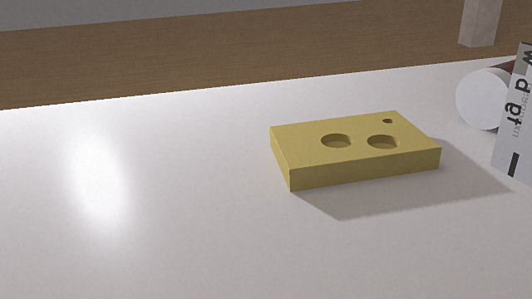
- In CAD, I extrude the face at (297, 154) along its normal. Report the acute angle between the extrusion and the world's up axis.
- 0 degrees
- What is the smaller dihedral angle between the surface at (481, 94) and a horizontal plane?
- 90 degrees
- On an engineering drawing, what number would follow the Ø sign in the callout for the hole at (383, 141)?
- 1.0 inches
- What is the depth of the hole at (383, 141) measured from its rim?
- 0.3 inches
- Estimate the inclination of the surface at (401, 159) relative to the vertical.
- 0 degrees
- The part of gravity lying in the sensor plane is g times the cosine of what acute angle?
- 29 degrees
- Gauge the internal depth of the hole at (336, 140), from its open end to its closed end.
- 0.3 inches
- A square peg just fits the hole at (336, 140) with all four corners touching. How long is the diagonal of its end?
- 1.0 inches
